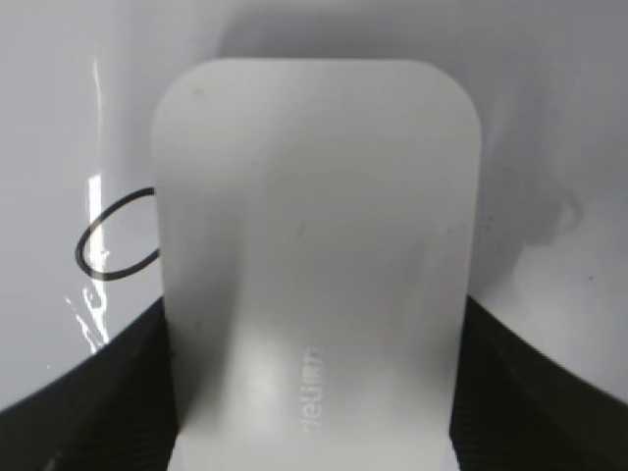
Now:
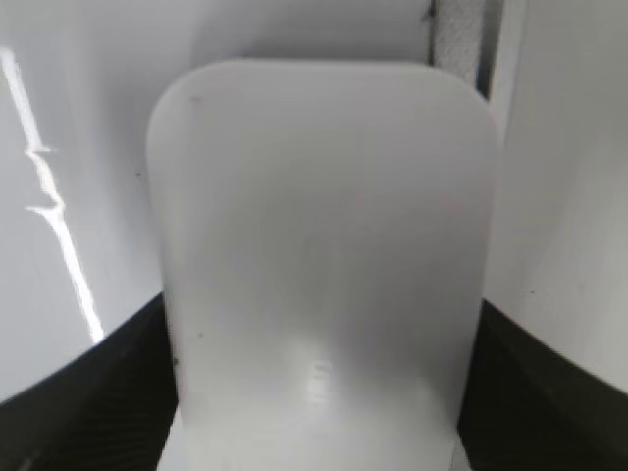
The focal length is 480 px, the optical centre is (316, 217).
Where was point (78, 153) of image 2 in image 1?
[520, 317]
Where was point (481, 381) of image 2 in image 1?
on the gripper
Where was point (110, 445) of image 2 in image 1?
on the gripper
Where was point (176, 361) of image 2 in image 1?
on the gripper
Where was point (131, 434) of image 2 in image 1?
on the gripper
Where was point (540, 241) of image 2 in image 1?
out of view
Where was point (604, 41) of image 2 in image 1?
out of view
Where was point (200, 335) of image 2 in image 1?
moved
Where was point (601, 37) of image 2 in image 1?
out of view
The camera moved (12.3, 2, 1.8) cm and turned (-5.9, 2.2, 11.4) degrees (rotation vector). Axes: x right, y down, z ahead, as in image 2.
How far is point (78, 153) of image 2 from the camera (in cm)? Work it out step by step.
Match in image 1: (520, 317)
Lens distortion: small
Corrected for the turn = (520, 317) rotated by (5.9, -2.2, -11.4) degrees = (507, 226)
Parallax in x = 507 - 78 = 429 px
Pixels from centre = 507 - 316 = 191 px
Depth = (focal length * move right - pixels from centre * move ahead) / parallax = (480 * 12.3 - 191 * 1.8) / 429 = (5904 - 343.8) / 429 = 5560.2 / 429 = 13.0 cm
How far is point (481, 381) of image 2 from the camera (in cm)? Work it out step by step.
Match in image 1: it moves with the camera, so can't triangulate
Depth ~ 9.5 cm
